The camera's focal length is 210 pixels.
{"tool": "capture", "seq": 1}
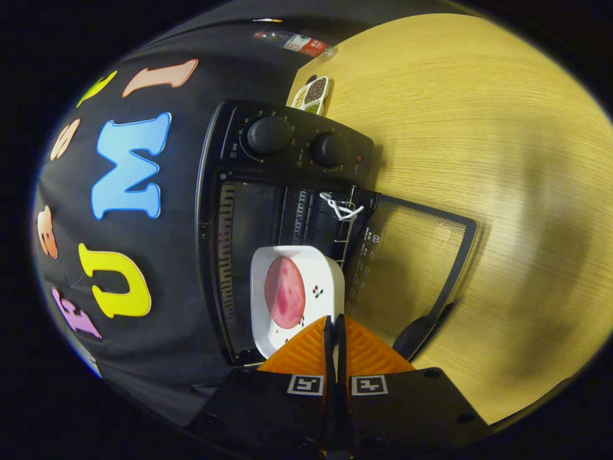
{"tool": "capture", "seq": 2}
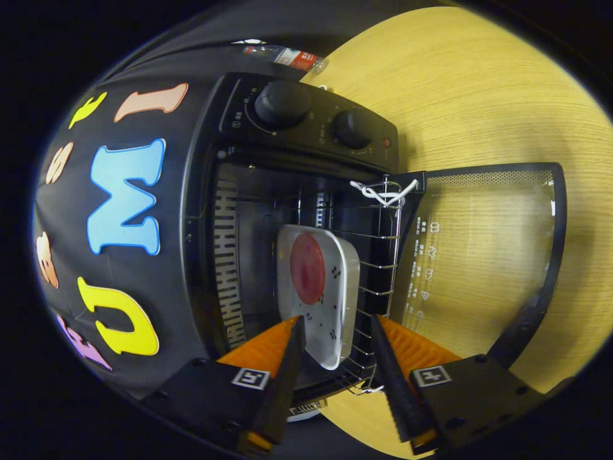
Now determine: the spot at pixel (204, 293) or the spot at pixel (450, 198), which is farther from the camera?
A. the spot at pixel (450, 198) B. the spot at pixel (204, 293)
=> A. the spot at pixel (450, 198)
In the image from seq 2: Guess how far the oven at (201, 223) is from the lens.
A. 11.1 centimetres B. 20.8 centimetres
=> A. 11.1 centimetres
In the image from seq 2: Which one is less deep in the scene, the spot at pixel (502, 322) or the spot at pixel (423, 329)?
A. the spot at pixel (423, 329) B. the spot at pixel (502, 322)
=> B. the spot at pixel (502, 322)
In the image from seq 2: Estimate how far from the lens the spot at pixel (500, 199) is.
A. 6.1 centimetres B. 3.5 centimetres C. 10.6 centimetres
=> C. 10.6 centimetres
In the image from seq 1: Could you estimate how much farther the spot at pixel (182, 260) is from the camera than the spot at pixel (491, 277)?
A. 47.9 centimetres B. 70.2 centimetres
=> A. 47.9 centimetres
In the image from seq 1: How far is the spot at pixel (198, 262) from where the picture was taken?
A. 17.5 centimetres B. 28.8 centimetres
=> A. 17.5 centimetres
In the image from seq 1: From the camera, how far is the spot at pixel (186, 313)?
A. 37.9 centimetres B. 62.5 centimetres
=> B. 62.5 centimetres
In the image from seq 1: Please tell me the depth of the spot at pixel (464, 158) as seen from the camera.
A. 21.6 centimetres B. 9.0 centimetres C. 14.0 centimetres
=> C. 14.0 centimetres
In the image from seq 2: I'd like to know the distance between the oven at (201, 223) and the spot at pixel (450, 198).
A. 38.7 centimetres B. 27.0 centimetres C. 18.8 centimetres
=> C. 18.8 centimetres
